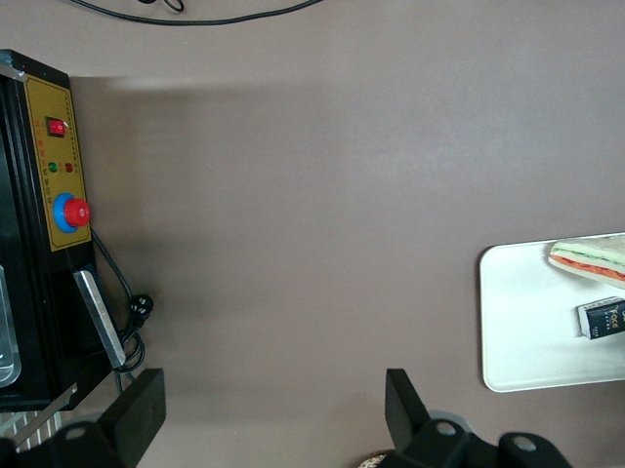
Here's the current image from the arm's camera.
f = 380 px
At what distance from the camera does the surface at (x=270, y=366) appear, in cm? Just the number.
63
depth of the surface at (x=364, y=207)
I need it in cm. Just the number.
59
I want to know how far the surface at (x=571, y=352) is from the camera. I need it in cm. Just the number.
64
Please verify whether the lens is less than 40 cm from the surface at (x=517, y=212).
Nope
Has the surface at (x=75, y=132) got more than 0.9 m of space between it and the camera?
Nope
